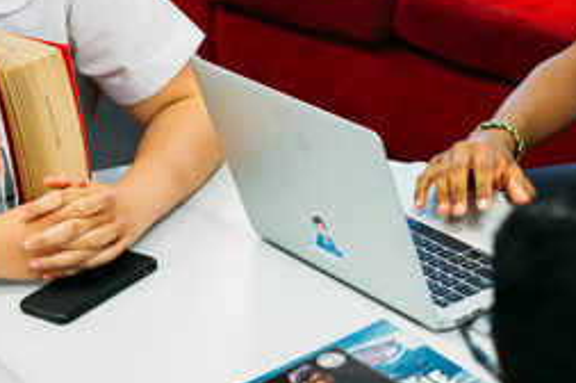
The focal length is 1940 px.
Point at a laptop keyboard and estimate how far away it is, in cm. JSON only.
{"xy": [449, 265], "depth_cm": 193.0}
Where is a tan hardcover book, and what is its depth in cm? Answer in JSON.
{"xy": [26, 112], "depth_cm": 194.8}
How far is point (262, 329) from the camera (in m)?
1.896
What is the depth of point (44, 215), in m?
1.997
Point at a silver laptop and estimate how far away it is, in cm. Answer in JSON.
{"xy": [340, 201], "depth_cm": 186.6}
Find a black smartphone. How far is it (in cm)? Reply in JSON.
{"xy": [87, 288], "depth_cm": 197.4}
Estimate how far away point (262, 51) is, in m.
3.606
